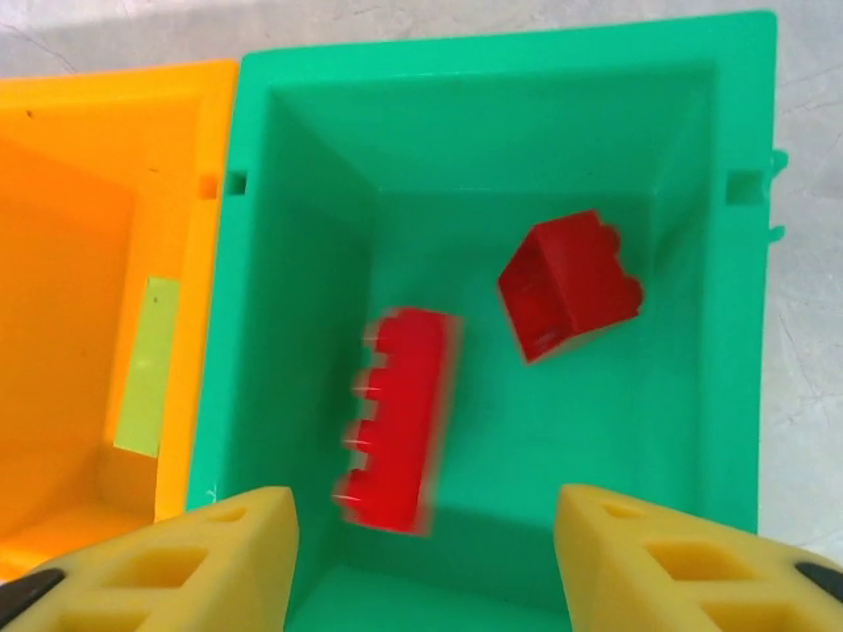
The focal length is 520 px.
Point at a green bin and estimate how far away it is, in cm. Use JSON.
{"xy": [397, 165], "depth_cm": 16.5}
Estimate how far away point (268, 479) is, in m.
0.140
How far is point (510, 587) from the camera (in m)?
0.174
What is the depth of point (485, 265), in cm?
18.4
